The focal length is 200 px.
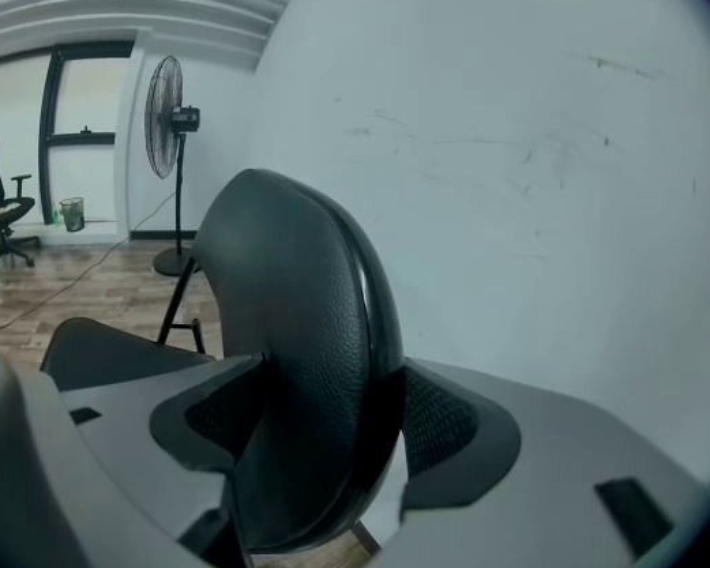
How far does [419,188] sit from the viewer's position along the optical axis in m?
0.271

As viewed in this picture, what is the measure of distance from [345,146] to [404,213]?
0.216 meters

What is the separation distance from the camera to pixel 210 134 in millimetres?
1148

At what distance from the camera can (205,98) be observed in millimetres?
960

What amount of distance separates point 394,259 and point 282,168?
0.561 meters

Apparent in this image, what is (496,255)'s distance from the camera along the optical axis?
0.211 metres

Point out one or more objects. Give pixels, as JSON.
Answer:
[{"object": "backrest", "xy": [290, 326]}]

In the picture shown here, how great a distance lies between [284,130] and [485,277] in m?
0.790

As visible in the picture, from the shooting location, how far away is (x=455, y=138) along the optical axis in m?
0.217

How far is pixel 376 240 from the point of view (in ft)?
1.122

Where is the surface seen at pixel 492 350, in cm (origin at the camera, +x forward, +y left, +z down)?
(22.3, -16.4, 8.2)

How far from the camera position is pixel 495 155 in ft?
0.619

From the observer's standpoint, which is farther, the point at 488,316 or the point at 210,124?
the point at 210,124

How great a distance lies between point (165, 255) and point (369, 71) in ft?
5.784

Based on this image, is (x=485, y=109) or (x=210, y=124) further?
(x=210, y=124)

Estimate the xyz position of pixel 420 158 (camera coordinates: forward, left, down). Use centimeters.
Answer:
(26.0, -9.9, -17.7)

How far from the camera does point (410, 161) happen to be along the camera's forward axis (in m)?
0.272

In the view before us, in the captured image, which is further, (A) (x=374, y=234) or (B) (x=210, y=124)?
(B) (x=210, y=124)
